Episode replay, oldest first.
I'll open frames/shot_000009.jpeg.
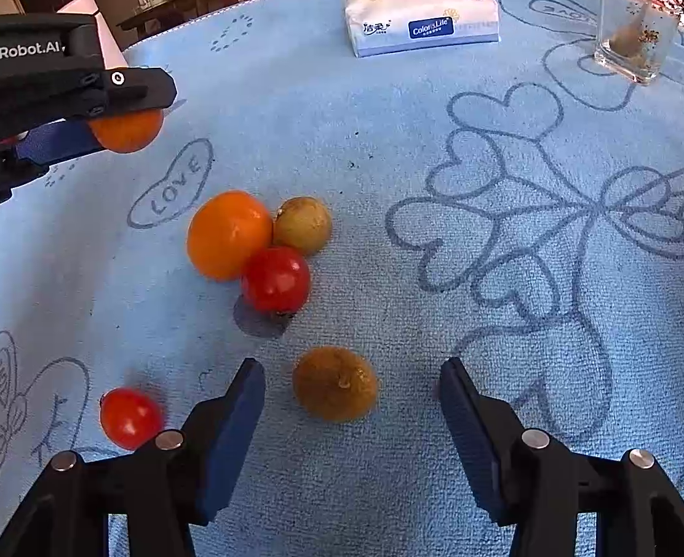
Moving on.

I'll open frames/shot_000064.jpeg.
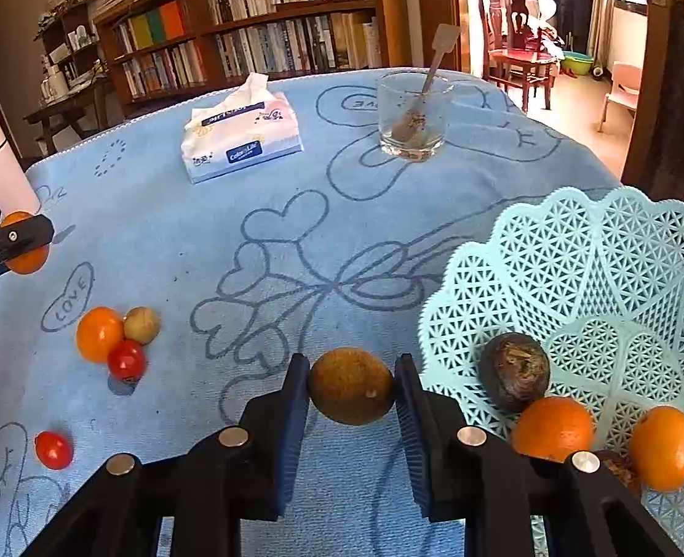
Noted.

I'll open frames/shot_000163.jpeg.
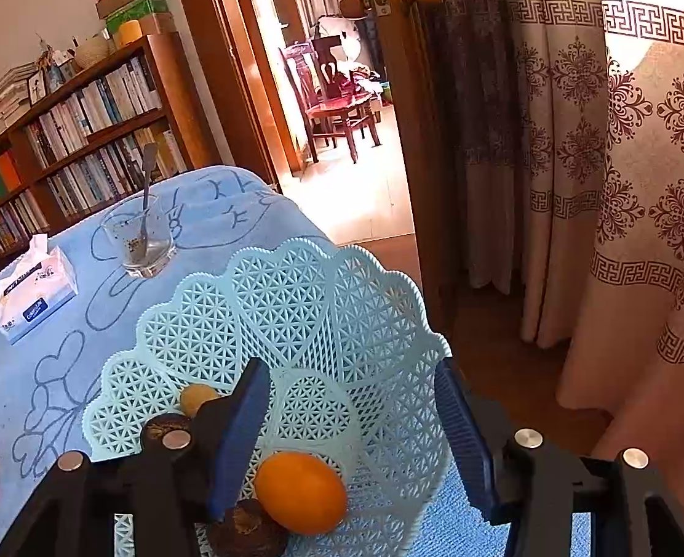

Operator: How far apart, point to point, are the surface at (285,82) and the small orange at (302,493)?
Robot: About 264.7 centimetres apart.
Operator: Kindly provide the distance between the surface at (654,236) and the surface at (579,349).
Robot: The distance is about 29.2 centimetres.
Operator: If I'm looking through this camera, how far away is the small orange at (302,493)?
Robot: That's 14.0 centimetres.
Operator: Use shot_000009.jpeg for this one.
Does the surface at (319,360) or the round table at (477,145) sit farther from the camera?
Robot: It's the round table at (477,145).
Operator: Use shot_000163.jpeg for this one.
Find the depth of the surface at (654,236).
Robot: It's about 43.0 centimetres away.
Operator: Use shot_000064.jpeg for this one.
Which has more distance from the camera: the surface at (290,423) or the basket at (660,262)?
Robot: The farther one is the basket at (660,262).
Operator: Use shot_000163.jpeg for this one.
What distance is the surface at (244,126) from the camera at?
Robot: Approximately 129.9 centimetres.
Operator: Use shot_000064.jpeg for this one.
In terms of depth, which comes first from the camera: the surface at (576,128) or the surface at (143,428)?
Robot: Going with the surface at (143,428).
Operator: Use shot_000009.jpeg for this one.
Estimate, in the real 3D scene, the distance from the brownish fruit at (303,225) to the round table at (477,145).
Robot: 10.4 centimetres or so.
